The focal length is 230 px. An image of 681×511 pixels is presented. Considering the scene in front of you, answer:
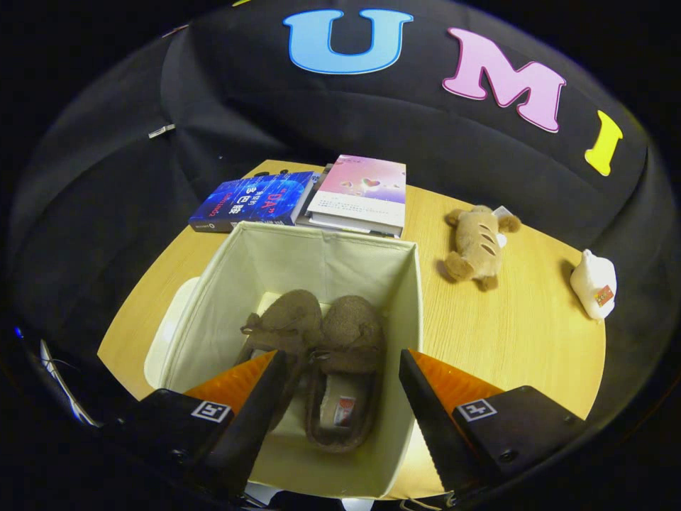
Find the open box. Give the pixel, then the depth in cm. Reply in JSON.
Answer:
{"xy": [313, 248], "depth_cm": 25.1}

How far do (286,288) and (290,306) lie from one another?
44 mm

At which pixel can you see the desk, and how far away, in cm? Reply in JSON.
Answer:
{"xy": [511, 333], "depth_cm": 31.6}

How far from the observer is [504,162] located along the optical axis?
0.495 m

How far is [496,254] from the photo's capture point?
1.205ft

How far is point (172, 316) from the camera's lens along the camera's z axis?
0.322m

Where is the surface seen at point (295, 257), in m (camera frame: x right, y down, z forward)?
(-0.052, 0.002, 0.266)

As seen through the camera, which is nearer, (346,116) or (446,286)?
(446,286)

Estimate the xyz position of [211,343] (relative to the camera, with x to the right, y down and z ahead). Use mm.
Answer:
(-131, 98, 191)

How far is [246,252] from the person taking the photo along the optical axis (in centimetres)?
26.1

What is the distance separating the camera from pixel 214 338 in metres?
0.199

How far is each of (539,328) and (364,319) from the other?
37.7 cm

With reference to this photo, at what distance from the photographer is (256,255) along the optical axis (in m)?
0.272

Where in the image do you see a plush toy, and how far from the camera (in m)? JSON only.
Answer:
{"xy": [476, 244], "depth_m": 0.377}

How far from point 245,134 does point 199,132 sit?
0.195 meters

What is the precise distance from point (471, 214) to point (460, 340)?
0.300 metres

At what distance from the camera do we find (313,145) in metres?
0.675

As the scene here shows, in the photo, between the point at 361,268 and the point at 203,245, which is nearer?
the point at 361,268

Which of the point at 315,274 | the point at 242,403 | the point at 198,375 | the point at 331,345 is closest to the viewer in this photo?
the point at 242,403

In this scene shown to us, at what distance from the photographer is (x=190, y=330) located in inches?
6.34
